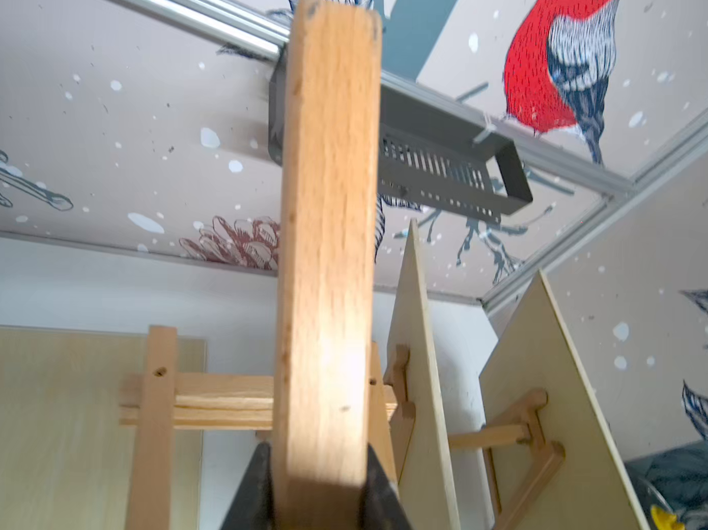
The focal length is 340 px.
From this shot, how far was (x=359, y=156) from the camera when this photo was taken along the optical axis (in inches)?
2.68

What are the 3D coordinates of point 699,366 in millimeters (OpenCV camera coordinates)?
(601, 168, 689)

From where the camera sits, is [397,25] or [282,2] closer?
[282,2]

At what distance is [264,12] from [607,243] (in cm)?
84.5

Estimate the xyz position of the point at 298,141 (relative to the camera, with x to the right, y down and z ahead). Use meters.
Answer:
(-0.011, -0.023, 0.066)

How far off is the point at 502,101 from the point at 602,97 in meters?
0.189

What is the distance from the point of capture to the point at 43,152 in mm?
447

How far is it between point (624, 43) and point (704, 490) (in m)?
0.710

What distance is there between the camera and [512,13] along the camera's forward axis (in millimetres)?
512

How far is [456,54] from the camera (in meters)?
0.531

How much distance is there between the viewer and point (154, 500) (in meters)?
0.142

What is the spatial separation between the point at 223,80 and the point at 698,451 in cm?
97.0

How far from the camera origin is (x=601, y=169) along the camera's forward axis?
750 millimetres

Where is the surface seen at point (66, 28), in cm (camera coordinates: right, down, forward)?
(-33.7, -26.1, 36.1)

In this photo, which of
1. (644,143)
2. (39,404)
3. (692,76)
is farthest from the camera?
(644,143)

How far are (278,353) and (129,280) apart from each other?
61.1 centimetres

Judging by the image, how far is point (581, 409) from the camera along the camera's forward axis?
43.0 cm

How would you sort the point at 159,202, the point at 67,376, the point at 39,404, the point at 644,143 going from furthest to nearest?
the point at 644,143, the point at 159,202, the point at 67,376, the point at 39,404

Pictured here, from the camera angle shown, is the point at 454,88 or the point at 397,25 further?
the point at 454,88

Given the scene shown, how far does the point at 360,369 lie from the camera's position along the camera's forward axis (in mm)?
71

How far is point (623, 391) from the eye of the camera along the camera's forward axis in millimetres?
781

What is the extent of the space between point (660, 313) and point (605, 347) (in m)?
0.118

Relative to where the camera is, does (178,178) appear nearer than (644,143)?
Yes
